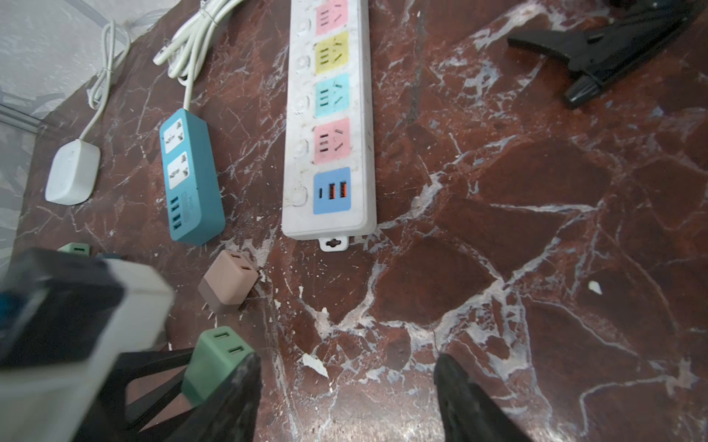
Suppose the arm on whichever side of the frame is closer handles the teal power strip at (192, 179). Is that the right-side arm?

no

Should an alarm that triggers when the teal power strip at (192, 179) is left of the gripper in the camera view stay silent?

no

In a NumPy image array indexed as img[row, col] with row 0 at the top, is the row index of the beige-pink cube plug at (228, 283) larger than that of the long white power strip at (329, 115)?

yes

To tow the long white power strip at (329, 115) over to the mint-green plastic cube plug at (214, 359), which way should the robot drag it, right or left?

left

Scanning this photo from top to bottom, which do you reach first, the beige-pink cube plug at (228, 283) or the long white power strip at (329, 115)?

the long white power strip

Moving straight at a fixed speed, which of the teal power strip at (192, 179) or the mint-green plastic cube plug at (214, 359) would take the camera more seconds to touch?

the teal power strip

